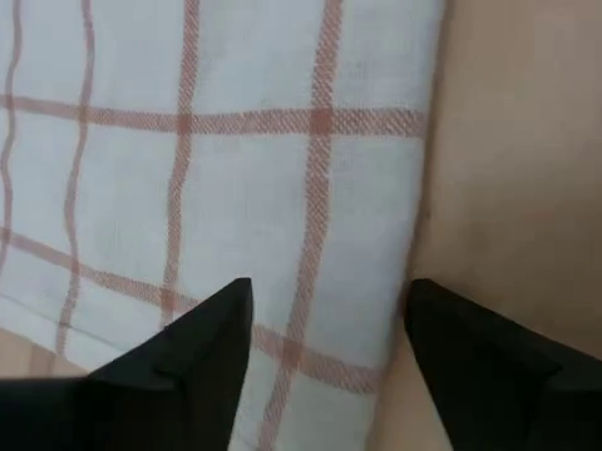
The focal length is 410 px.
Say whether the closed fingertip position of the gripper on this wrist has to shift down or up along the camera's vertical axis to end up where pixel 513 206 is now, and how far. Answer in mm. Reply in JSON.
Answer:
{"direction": "up", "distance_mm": 25}

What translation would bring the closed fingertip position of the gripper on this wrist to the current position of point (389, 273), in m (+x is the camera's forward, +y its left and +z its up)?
(0.004, -0.016, 0.007)

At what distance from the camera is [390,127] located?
11.1cm

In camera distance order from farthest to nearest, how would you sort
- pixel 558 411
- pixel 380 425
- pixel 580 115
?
pixel 380 425 > pixel 580 115 > pixel 558 411

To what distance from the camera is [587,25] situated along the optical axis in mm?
92

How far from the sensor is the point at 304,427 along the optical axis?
0.419 ft

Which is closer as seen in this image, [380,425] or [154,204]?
[380,425]

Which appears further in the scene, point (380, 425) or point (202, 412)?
point (380, 425)

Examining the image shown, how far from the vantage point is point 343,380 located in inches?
4.77

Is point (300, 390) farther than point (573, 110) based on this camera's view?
Yes

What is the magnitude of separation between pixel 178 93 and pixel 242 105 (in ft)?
0.095

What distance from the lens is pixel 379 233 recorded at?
0.114 m

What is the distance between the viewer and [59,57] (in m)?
0.169

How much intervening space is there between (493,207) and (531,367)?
5.0 centimetres

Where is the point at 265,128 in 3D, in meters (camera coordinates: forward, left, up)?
(0.130, 0.012, 0.031)

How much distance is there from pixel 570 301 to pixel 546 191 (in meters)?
0.026

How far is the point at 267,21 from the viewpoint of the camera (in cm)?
12.5

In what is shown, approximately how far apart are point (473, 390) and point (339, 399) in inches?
2.17

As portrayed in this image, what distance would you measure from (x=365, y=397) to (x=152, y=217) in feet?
0.327

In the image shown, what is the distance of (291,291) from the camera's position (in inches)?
4.99

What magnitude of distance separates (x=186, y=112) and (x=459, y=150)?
94mm

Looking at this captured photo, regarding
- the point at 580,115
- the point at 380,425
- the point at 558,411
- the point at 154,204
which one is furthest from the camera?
the point at 154,204

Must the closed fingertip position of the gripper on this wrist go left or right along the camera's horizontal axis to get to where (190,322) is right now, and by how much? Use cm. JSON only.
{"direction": "left", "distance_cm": 3.0}

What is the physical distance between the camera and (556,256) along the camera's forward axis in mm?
95

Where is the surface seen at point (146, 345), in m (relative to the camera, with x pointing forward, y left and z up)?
(0.067, 0.026, -0.020)

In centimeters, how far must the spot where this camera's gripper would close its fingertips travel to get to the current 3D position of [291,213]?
3.2

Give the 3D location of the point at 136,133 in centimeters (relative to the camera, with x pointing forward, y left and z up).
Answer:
(15.7, 6.4, 3.6)
